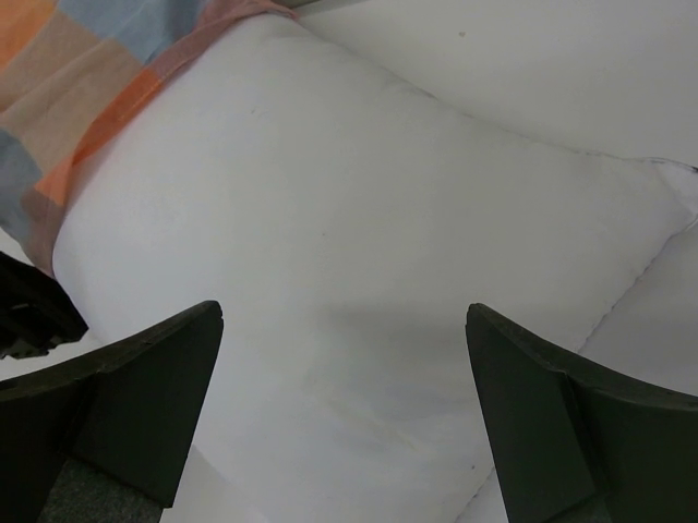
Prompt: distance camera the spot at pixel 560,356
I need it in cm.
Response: I'd say 9.5 cm.

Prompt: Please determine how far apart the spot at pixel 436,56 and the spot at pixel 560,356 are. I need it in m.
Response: Best guess: 0.377 m.

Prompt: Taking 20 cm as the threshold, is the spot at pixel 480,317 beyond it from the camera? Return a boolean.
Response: False

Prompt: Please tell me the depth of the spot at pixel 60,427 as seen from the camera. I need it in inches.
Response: It's 2.8 in away.

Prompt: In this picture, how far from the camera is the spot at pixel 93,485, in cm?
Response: Approximately 7.9 cm.

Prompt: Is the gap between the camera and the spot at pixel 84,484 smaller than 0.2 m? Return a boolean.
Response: True

